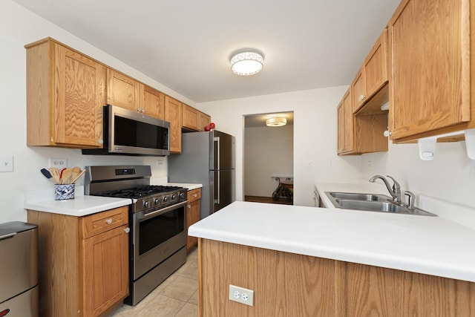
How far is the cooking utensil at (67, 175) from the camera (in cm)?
157.1
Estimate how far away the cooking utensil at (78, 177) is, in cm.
161.3
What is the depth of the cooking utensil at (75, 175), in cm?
162.2
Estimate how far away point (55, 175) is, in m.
1.52
